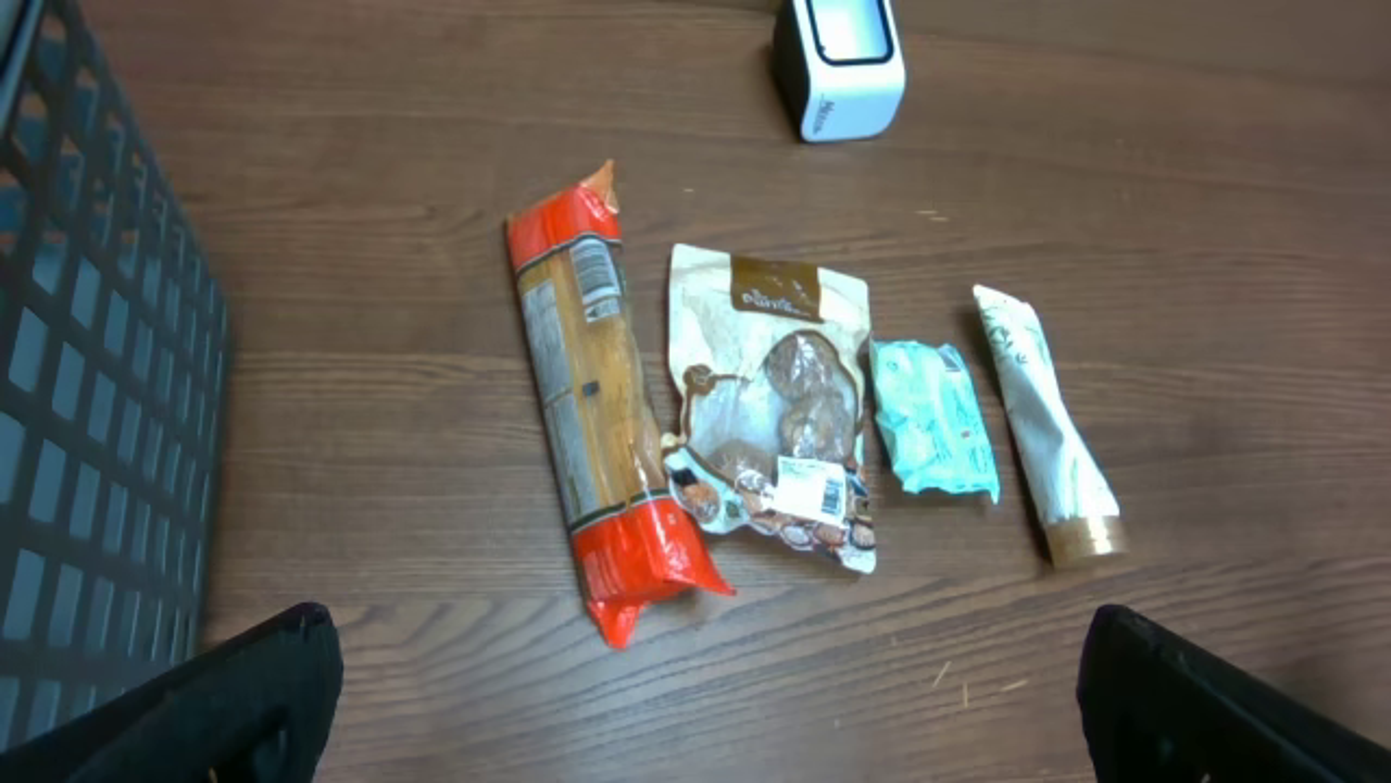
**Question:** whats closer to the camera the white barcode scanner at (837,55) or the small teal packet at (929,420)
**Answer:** the small teal packet

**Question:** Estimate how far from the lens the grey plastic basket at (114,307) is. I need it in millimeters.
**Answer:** About 270 mm from the camera.

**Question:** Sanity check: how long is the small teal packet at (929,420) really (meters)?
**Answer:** About 0.113 m.

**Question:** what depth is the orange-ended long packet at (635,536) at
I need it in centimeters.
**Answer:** The depth is 38.9 cm.

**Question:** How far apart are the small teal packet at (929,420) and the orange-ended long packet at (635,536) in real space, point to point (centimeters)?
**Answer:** That's roughly 22.6 cm.

